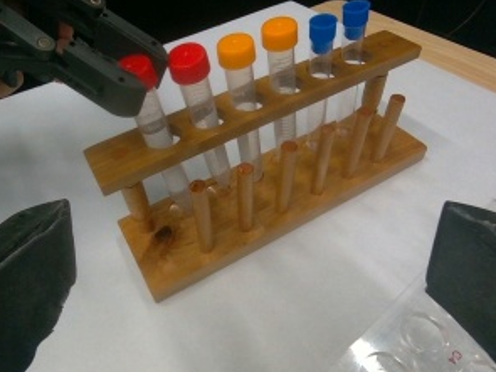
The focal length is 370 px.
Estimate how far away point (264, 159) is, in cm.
29.5
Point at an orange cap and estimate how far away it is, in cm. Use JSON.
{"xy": [279, 29], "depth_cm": 20.5}
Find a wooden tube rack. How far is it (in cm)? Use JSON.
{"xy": [180, 256], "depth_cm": 24.0}
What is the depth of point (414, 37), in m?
0.477
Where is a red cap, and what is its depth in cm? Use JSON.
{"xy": [190, 68], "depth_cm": 17.9}
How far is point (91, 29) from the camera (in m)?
0.194
